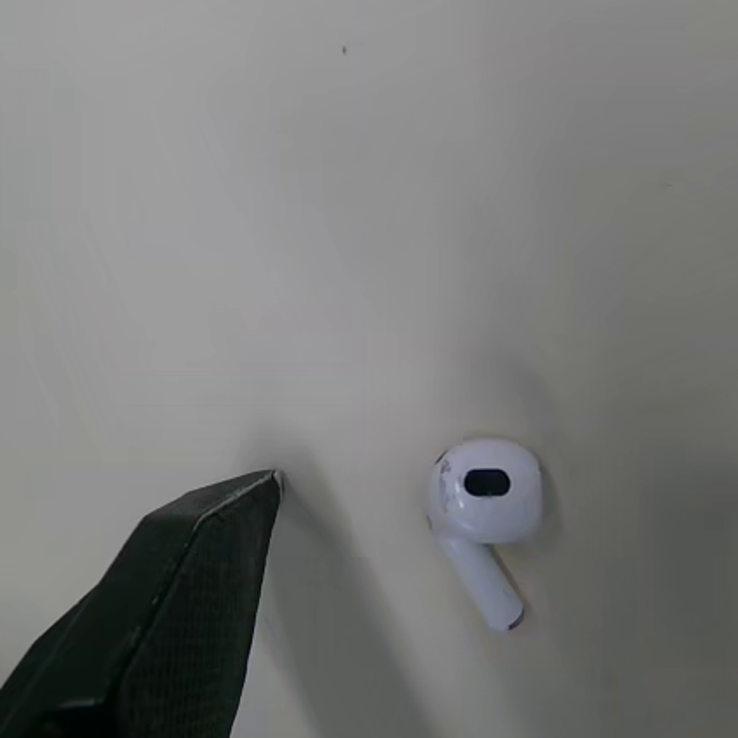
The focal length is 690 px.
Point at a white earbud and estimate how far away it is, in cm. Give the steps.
Location: (484, 495)
Opposite edges: (434, 534), (530, 534)
Apparent size = 530 - 434 = 96 px
True size ≈ 1.5 cm
Depth = focal length × true size / apparent size = 690 × 1.5 / 96 = 10.8 cm
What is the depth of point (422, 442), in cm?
10.3
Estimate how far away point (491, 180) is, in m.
0.093
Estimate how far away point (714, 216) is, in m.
0.094
